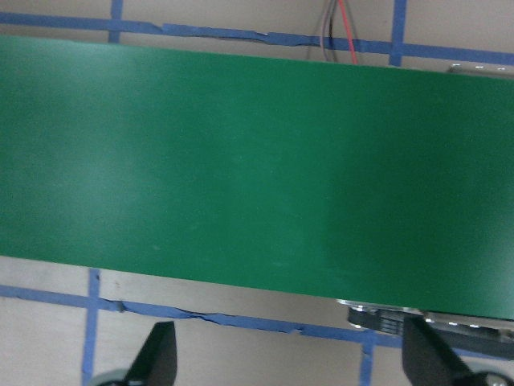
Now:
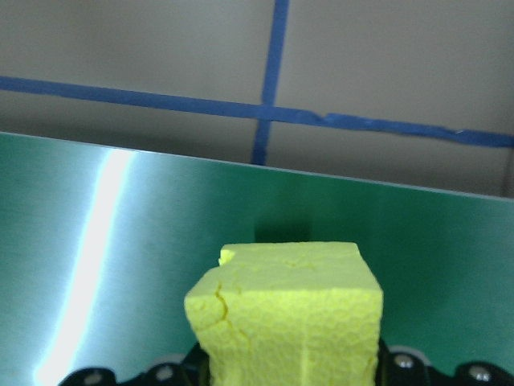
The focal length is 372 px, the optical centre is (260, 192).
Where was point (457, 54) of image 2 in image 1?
out of view
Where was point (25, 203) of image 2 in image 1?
out of view
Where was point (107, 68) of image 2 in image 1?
out of view
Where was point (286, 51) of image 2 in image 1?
out of view
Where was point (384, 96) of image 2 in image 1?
[206, 8]
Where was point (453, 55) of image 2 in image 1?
out of view
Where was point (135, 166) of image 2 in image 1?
out of view
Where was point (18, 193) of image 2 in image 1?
out of view
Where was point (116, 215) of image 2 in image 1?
out of view
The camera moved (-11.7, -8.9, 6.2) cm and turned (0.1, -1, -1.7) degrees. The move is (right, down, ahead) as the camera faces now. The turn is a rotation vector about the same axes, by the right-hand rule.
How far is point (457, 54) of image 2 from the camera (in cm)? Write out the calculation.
Same point in image 1: out of view, so can't triangulate
Estimated depth ≈ 24.1 cm
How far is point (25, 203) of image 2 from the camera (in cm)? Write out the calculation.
Same point in image 1: out of view, so can't triangulate
Estimated depth ≈ 19.7 cm
